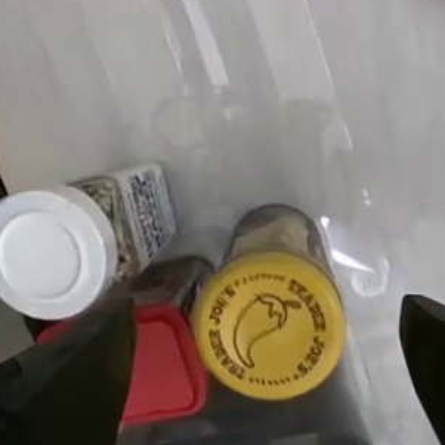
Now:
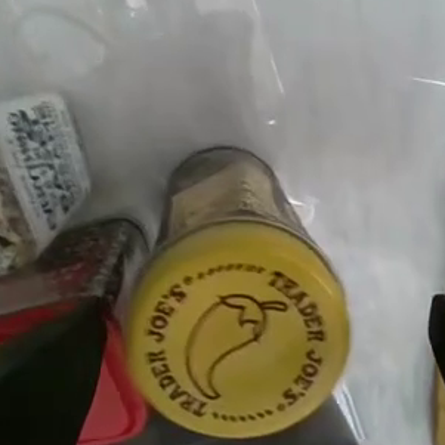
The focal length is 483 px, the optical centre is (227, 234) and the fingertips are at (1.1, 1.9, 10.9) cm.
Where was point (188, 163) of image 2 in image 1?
[249, 216]
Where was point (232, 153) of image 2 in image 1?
[282, 209]
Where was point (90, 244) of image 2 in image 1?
[173, 274]
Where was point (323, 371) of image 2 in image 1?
[324, 352]
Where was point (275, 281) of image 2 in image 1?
[292, 287]
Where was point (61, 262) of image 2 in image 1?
[152, 283]
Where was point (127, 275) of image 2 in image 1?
[199, 291]
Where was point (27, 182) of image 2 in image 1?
[137, 223]
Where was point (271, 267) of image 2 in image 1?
[289, 277]
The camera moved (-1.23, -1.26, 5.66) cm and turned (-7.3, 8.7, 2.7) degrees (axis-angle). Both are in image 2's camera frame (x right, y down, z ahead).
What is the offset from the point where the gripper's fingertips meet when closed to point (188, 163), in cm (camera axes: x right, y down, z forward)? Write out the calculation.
Match in image 1: (249, 216)
Lens distortion: small
Corrected for the turn = (249, 216) rotated by (7.3, -8.7, -2.7) degrees = (173, 154)
Shift in x = 173 - 188 = -15 px
Pixels from centre = 173 - 227 = -54 px
Depth = (focal length * move right - pixels from centre * move ahead) / shift = (483 * (-1.23) - (-54) * 5.66) / (-15) = (-594.09 - (-305.64)) / (-15) = -288.45 / (-15) = 19.2 cm
Right of the camera = (x - centre x) * depth / focal length = (188 - 227) * 19.2 / 483 = -1.6 cm
Down from the camera = (y - centre y) * depth / focal length = (163 - 234) * 19.2 / 483 = -2.8 cm
From the fingertips = (right, down, depth) - fingertips = (-1.6, -2.8, 19.2) - (1.1, 1.9, 10.9) = (-2.7, -4.7, 8.3) cm
Between the fingers? no
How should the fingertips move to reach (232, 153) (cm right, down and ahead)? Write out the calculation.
Match in image 1: (282, 209)
Lens distortion: small
Corrected for the turn = (282, 209) rotated by (7.3, -8.7, -2.7) degrees = (206, 146)
Shift in x = 206 - 232 = -26 px
Pixels from centre = 206 - 227 = -21 px
Depth = (focal length * move right - pixels from centre * move ahead) / shift = (483 * (-1.23) - (-21) * 5.66) / (-26) = (-594.09 - (-118.86)) / (-26) = -475.23 / (-26) = 18.3 cm
Right of the camera = (x - centre x) * depth / focal length = (232 - 227) * 18.3 / 483 = 0.2 cm
Down from the camera = (y - centre y) * depth / focal length = (153 - 234) * 18.3 / 483 = -3.1 cm
From the fingertips = (right, down, depth) - fingertips = (0.2, -3.1, 18.3) - (1.1, 1.9, 10.9) = (-0.9, -5.0, 7.4) cm
Between the fingers? no
